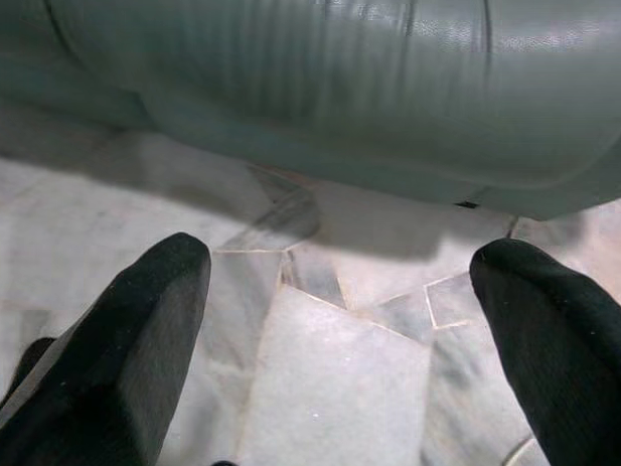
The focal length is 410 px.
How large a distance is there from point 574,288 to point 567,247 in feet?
2.897

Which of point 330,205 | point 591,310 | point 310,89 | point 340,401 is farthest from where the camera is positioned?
point 330,205

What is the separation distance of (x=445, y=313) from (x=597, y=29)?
502mm

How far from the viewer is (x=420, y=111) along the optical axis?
1.305 ft

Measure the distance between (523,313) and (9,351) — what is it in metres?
0.774

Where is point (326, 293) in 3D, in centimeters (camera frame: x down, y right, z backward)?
(10.8, 2.9, -72.7)

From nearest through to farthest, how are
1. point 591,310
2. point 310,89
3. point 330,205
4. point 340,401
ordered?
point 591,310, point 310,89, point 340,401, point 330,205

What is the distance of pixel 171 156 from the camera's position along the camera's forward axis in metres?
0.794

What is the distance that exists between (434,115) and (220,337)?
491 mm

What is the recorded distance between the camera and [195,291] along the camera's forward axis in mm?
91

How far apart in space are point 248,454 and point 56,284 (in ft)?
1.374

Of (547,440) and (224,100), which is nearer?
(547,440)

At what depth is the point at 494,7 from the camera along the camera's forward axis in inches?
14.66

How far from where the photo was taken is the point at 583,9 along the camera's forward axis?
1.207 feet

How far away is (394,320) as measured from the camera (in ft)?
2.383

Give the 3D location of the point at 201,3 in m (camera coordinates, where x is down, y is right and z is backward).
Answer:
(-0.213, -0.101, -0.370)

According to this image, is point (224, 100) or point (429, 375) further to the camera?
point (429, 375)

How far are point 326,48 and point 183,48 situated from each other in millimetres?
143

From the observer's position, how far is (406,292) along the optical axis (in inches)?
29.34

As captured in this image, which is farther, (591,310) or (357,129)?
(357,129)

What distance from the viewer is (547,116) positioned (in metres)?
0.390

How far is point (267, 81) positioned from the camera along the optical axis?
1.345ft

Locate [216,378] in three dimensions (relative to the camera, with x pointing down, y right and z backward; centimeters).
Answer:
(23.9, -15.3, -66.5)
